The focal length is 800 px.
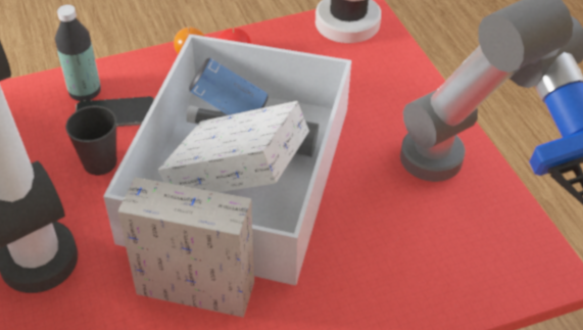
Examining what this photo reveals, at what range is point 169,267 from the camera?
1.142m

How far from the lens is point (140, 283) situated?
1.194 meters

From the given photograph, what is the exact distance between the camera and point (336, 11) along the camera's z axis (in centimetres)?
161.5

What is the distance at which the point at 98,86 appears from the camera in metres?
1.510

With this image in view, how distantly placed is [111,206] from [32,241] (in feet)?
0.418

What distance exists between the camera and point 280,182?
1.374 meters

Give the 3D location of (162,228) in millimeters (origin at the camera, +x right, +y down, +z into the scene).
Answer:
(-173, 86, 1076)

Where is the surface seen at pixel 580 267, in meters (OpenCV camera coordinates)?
(0.444, 0.157, 1.272)

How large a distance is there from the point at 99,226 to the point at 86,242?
3.7 cm

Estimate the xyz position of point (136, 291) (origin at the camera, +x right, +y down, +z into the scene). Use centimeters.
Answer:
(-23.6, 19.3, 121.4)

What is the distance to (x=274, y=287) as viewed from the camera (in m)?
1.234

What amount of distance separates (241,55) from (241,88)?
0.156m

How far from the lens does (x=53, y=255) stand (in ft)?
4.005

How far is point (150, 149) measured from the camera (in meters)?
1.346

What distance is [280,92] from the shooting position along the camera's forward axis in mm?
1499

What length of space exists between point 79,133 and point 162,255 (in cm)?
35.7

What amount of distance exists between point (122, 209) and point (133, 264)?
0.396 feet
